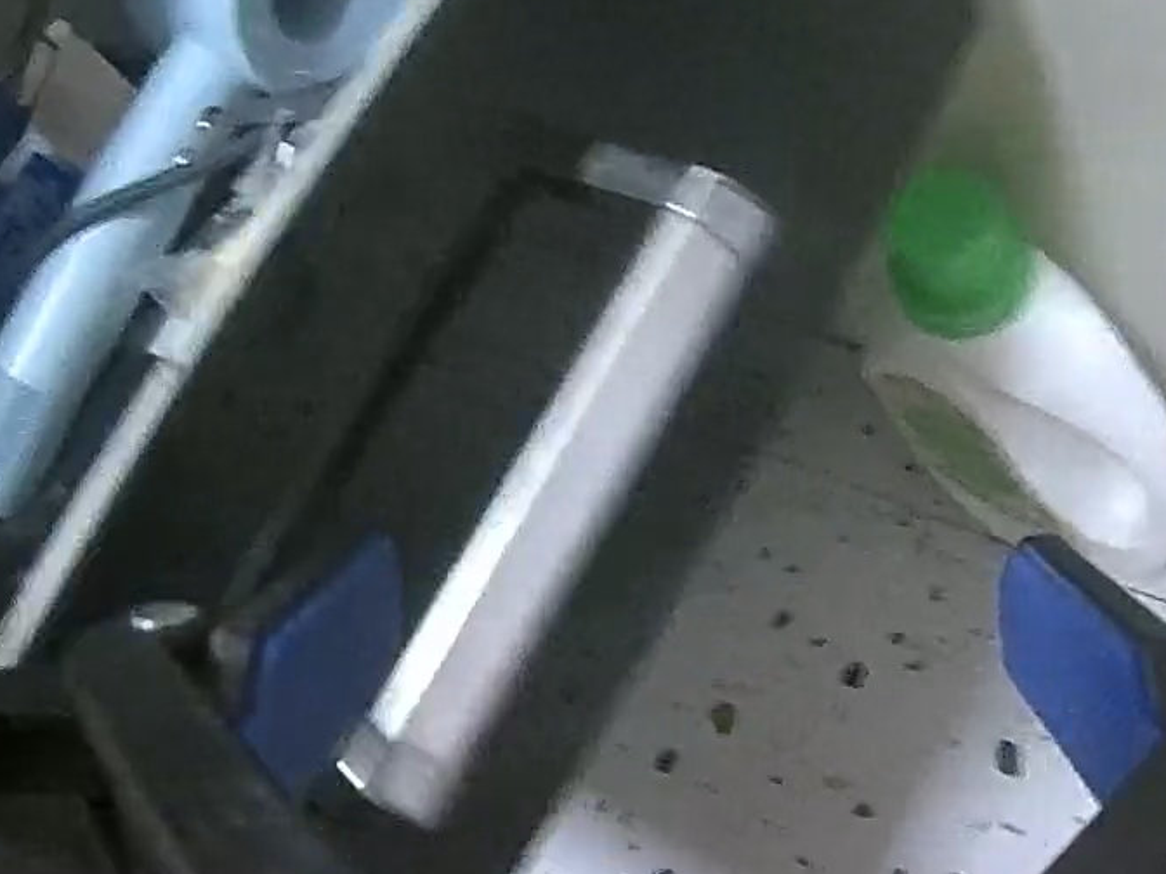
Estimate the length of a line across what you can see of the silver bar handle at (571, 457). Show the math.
Actual size ~ 14.2 cm
Edge pixels: (421, 825), (690, 166)
Size in pixels = sqrt((690 - 421)**2 + (825 - 166)**2) = 712 px
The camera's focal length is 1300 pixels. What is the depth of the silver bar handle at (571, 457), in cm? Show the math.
Distance = focal length * actual size / size in pixels = 1300 * 14.2 / 712 = 25.9 cm
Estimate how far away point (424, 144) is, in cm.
24.0
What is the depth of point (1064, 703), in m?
0.108
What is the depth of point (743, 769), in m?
0.703
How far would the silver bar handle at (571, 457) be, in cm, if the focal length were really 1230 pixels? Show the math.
Distance = focal length * actual size / size in pixels = 1230 * 14.2 / 712 = 24.5 cm
